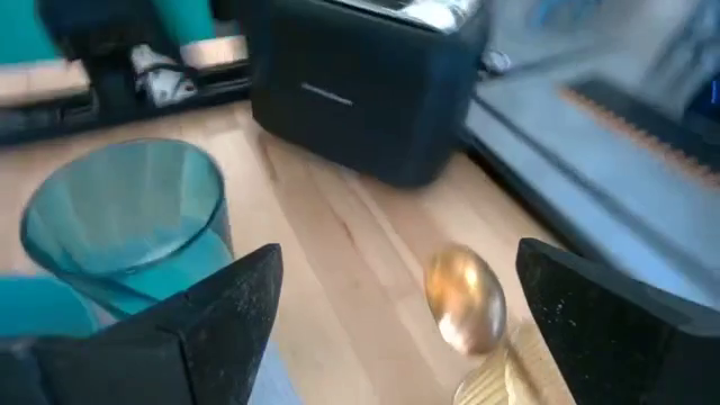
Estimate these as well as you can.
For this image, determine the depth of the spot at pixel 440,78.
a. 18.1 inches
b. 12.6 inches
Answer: b.
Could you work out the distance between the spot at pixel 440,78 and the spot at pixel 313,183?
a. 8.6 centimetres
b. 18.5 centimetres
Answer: b.
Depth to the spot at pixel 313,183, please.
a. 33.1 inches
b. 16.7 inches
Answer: b.
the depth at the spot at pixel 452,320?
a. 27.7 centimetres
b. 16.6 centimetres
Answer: b.
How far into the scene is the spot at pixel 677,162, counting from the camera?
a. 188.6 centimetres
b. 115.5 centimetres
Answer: a.
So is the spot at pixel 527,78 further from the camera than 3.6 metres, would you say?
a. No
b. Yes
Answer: a.
